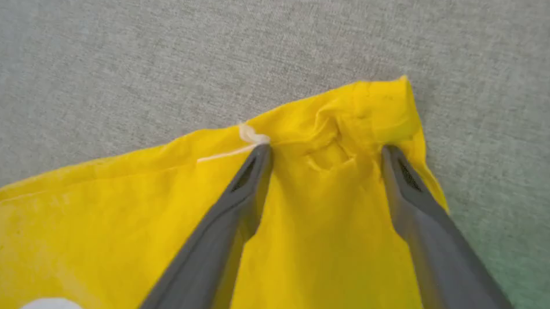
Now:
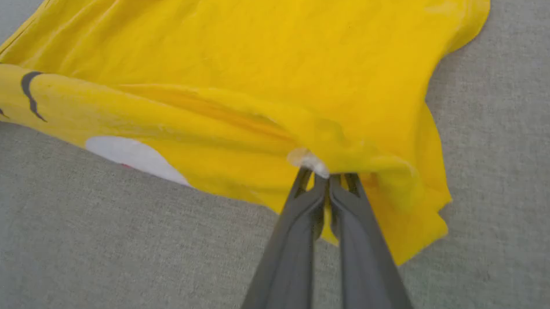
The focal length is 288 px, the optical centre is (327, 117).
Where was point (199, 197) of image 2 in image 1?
out of view
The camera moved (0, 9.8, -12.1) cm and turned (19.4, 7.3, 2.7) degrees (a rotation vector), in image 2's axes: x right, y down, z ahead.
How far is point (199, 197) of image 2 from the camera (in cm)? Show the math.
Same point in image 1: out of view, so can't triangulate
Depth by eye ≈ 17.3 cm
